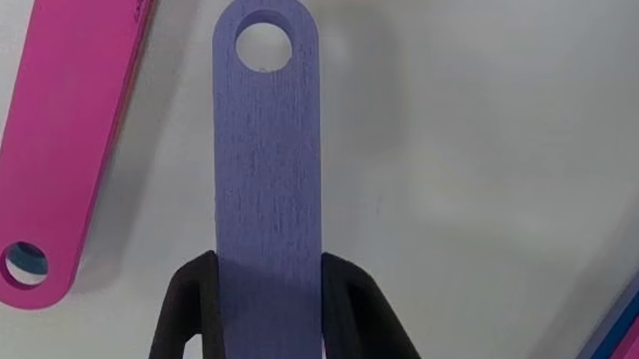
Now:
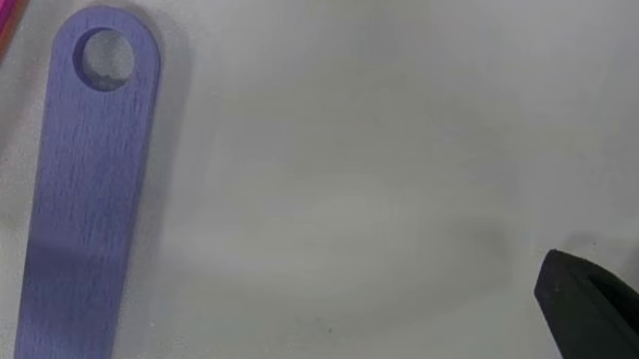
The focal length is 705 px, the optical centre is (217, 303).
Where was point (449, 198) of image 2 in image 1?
[429, 210]
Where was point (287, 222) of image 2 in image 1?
hidden
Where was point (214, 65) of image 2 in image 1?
hidden
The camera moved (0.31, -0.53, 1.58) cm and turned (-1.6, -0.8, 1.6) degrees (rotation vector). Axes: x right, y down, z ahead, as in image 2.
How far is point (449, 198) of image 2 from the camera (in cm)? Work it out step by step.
Match in image 1: (429, 210)
Lens distortion: small
Corrected for the turn = (429, 210) rotated by (1.6, 0.8, -1.6) degrees = (438, 183)
Shift in y = 183 - 198 = -15 px
Pixels from centre = 183 - 303 = -120 px
Depth = (focal length * move down - pixels from centre * move ahead) / shift = (705 * (-0.53) - (-120) * 1.58) / (-15) = (-373.65 - (-189.6)) / (-15) = -184.05 / (-15) = 12.3 cm
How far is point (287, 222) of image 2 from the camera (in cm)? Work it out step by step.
Match in image 1: hidden, so can't triangulate
Depth by eye ≈ 13.1 cm
